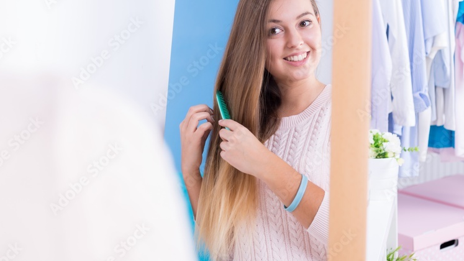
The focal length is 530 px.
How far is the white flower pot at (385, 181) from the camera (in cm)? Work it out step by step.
Opposite edges: (383, 158), (383, 197)
Real size ~ 8.5 cm
Apparent size = 197 - 158 = 39 px
Depth = focal length * real size / apparent size = 530 * 8.5 / 39 = 115.5 cm
